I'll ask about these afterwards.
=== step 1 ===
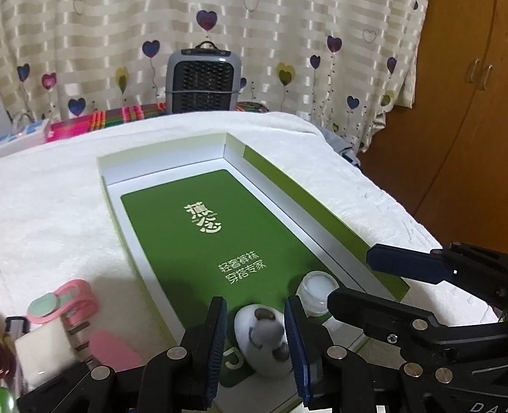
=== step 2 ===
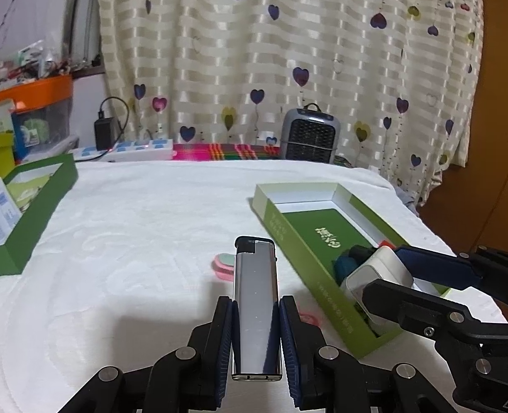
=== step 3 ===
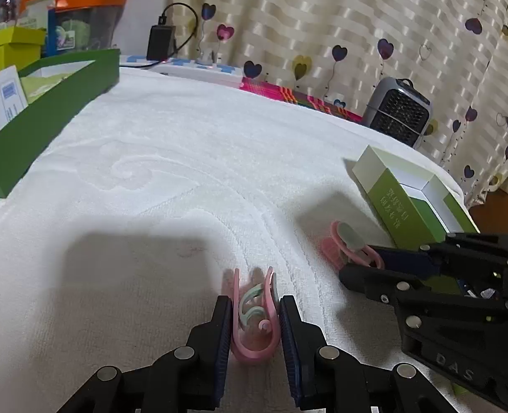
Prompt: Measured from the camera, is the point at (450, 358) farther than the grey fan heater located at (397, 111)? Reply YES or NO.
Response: NO

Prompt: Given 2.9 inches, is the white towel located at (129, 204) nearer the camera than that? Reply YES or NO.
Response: NO

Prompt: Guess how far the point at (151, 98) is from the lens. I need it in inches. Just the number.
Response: 10.1

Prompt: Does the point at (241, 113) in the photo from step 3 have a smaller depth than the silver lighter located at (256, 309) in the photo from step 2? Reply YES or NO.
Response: NO

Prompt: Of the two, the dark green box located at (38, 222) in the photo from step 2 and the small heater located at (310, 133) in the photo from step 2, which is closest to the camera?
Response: dark green box

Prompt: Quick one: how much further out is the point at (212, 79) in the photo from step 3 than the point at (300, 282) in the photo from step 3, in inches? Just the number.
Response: 9.3

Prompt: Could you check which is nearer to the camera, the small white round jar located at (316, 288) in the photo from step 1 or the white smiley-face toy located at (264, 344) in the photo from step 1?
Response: white smiley-face toy

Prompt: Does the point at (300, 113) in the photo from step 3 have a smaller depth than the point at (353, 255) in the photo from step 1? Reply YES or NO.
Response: NO

